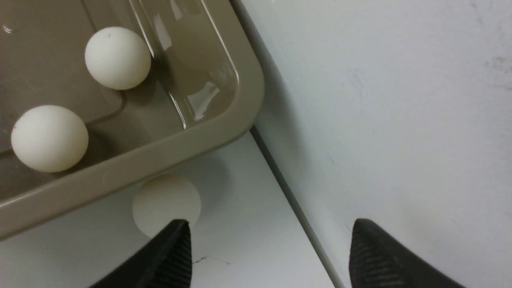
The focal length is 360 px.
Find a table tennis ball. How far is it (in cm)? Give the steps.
Location: (118, 56)
Endpoints: (104, 85), (131, 31)
Apparent span = √((131 − 104)² + (85 − 31)²) = 60 px
Physical span ≈ 3.8 cm
Distance from the camera = focal length × physical span / apparent span = 360 × 3.8 / 60 = 22.8 cm
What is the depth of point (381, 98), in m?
0.128
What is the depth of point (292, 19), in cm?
15.3
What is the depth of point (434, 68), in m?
0.103
